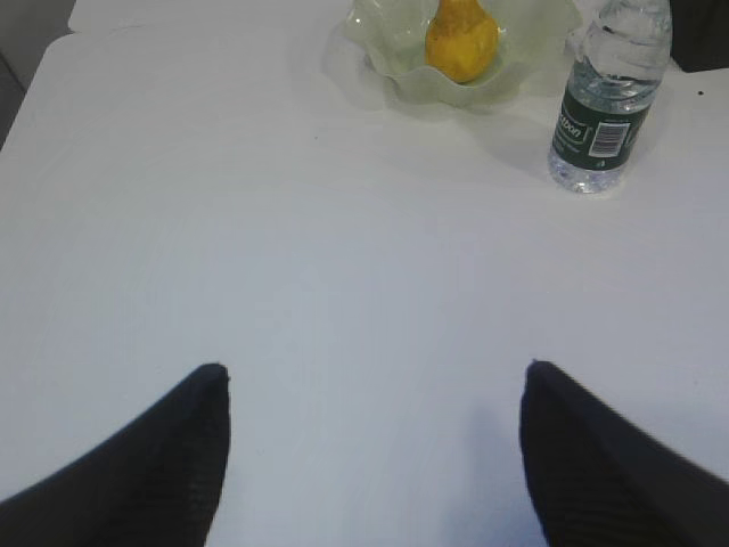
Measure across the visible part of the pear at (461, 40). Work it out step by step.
True size ≈ 6.5 cm
Endpoints: (426, 36), (497, 45)
Apparent size = √((497 - 426)² + (45 - 36)²) = 72 px
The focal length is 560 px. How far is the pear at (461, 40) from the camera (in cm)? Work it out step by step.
Distance from the camera = focal length × true size / apparent size = 560 × 6.5 / 72 = 50.6 cm
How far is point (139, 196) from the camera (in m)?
0.461
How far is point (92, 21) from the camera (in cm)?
63.5
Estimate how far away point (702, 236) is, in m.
0.407
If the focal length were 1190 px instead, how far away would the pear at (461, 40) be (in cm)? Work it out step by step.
Distance from the camera = focal length × true size / apparent size = 1190 × 6.5 / 72 = 107.4 cm
